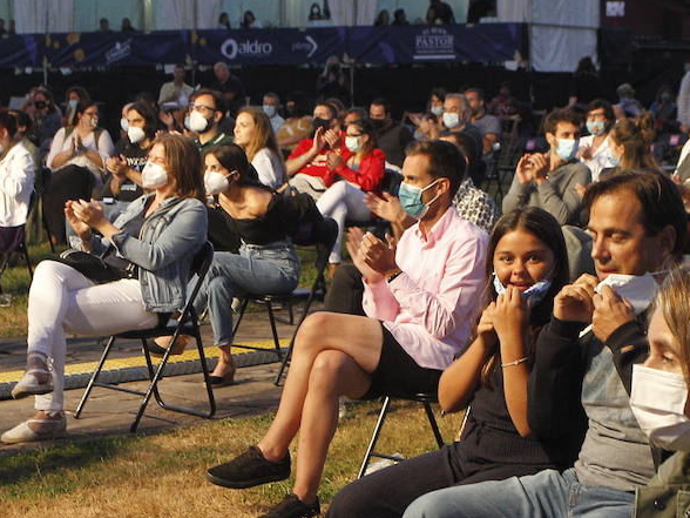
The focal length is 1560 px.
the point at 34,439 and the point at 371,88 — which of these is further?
the point at 371,88

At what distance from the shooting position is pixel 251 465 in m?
6.20

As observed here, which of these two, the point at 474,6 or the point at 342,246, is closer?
the point at 342,246

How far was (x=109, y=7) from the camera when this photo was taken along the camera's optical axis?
34887 millimetres

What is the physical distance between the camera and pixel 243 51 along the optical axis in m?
28.2

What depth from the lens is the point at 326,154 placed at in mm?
12889

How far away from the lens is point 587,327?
13.3ft

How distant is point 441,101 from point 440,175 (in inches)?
588

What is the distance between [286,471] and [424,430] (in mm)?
1480

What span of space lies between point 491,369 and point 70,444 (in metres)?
3.48

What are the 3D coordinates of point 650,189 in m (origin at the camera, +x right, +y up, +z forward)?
(0.84, 0.19, 4.26)

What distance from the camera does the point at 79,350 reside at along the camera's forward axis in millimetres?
10245

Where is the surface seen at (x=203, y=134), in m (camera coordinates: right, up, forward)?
(-1.06, 0.93, 11.74)

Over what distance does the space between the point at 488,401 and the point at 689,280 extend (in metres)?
1.78

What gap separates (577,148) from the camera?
11301 millimetres

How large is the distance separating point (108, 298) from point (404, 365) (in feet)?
7.86

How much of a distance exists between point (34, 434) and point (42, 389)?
0.26 meters

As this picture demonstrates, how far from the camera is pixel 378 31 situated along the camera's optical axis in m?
26.5

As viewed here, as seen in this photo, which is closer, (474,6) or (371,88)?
(371,88)

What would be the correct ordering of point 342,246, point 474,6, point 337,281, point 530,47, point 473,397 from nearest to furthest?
point 473,397
point 337,281
point 342,246
point 530,47
point 474,6

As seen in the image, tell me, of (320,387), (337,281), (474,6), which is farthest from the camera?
(474,6)

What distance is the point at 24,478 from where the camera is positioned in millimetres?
6876

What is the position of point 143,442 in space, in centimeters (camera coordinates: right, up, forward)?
(-95, -87, 747)
